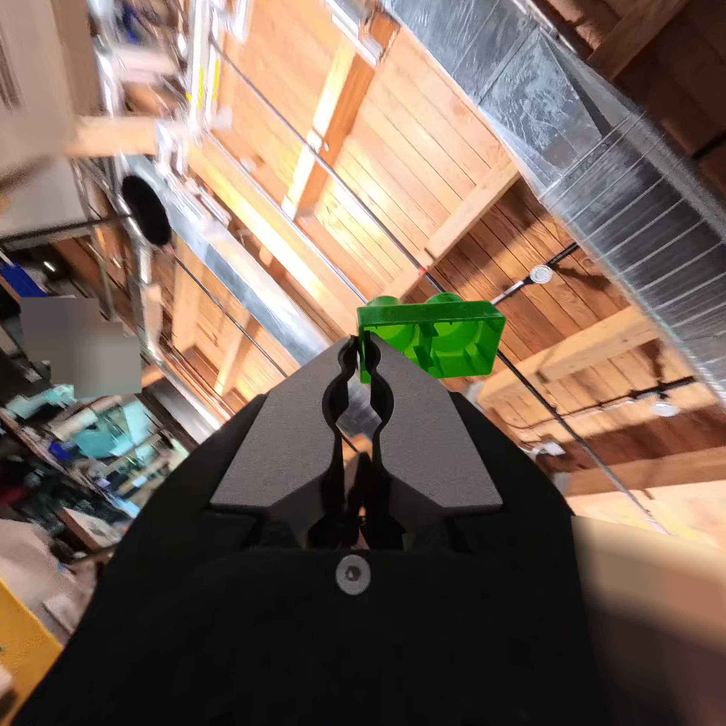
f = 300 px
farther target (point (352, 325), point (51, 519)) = point (51, 519)
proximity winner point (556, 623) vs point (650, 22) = point (556, 623)
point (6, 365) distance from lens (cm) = 238
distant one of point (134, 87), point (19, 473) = point (19, 473)
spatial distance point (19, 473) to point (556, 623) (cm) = 576
